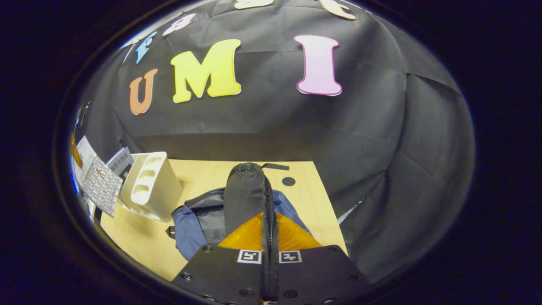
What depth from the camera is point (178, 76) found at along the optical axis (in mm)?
408

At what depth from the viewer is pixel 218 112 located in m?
0.52

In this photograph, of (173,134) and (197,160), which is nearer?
(173,134)

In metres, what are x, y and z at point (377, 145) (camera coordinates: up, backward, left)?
(0.106, -0.486, -0.495)

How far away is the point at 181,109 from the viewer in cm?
52.1

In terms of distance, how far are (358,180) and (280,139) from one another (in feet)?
1.56

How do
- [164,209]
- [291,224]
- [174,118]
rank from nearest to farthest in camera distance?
[291,224]
[164,209]
[174,118]

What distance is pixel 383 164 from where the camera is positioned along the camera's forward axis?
1.741 ft

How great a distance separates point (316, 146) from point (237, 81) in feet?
1.47

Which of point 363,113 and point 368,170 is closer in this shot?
point 363,113

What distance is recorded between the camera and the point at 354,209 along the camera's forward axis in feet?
2.45

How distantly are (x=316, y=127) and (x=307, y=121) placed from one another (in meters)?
0.05

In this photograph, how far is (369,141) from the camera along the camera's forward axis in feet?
1.61

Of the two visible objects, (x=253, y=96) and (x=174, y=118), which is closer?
(x=253, y=96)

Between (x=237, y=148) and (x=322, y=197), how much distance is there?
1.447 ft

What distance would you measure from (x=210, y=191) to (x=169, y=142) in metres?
0.45

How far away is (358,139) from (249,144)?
482mm

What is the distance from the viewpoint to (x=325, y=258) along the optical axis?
0.06m

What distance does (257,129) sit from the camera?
1.805ft

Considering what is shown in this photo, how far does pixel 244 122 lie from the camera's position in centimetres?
53.5

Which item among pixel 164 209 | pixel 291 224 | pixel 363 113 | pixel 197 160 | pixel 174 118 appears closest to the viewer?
pixel 291 224

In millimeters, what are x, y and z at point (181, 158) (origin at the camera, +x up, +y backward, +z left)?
(52, -720, 523)

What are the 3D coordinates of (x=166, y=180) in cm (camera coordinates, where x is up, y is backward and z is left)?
(-6.0, -40.9, 37.2)
